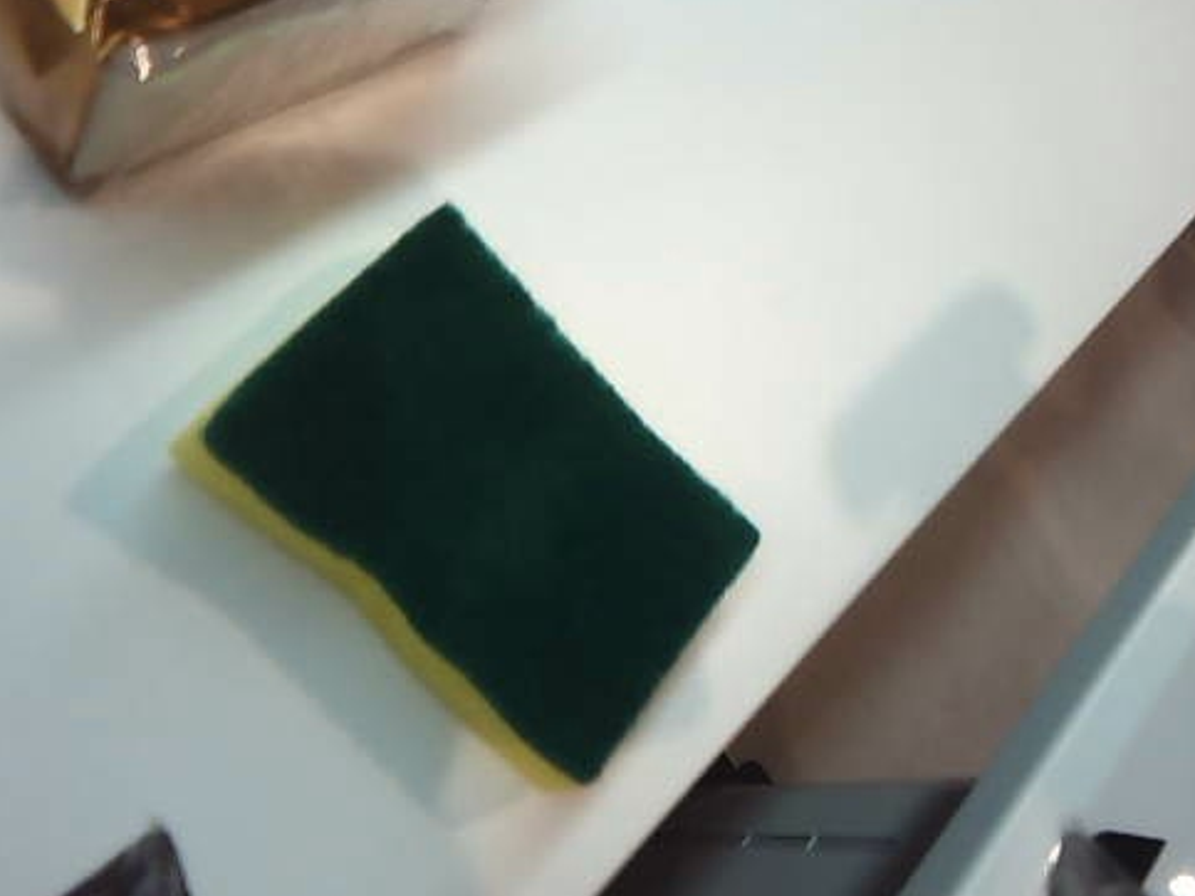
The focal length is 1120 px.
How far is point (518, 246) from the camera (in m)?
0.270
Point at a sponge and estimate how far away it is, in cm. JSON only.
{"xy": [431, 446], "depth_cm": 21.9}
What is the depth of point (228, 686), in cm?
21.8
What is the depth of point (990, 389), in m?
0.352
